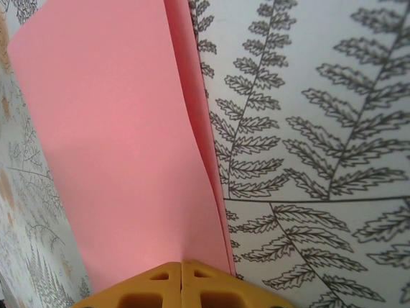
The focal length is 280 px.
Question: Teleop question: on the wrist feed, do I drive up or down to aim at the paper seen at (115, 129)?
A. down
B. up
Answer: B

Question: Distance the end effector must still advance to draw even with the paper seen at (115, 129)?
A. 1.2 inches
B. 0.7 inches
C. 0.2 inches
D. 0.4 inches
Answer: A

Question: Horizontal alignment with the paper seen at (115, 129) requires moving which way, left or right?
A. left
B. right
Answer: A

